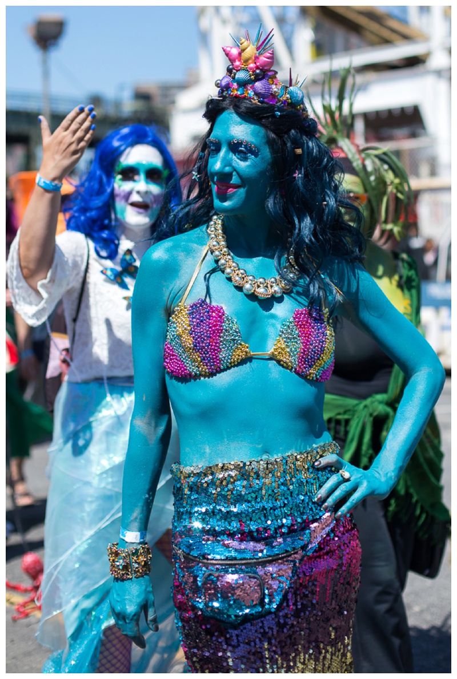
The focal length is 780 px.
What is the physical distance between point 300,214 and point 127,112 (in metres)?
33.8

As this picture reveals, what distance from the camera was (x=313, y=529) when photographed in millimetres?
1910

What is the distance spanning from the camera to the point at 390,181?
11.8 ft

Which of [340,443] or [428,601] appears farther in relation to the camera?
[428,601]

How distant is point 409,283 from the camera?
3.43 meters

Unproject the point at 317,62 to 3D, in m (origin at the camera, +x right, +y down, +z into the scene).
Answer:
(2.56, -7.94, 22.38)

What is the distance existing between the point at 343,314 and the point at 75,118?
48.5 inches

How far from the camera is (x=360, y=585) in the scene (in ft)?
10.1

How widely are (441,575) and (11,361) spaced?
3216 mm

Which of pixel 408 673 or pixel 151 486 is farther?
pixel 408 673

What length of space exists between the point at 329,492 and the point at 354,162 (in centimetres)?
199

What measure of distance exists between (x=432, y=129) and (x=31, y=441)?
15.1m

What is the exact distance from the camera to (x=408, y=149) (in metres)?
16.4

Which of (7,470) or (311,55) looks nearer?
(7,470)

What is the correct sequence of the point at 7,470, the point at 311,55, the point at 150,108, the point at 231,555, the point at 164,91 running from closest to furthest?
the point at 231,555, the point at 7,470, the point at 311,55, the point at 150,108, the point at 164,91

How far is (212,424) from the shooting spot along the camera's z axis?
1.91 meters

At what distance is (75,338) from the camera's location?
3084 mm

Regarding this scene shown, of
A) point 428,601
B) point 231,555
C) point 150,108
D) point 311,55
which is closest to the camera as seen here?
point 231,555

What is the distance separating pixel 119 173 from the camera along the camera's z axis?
10.5 feet

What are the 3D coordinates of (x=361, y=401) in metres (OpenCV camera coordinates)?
(0.56, 0.26, 3.28)

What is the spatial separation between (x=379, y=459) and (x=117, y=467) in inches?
51.6

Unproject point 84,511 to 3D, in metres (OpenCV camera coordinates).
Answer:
(-0.54, 0.65, 2.94)

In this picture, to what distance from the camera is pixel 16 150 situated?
35.3 metres
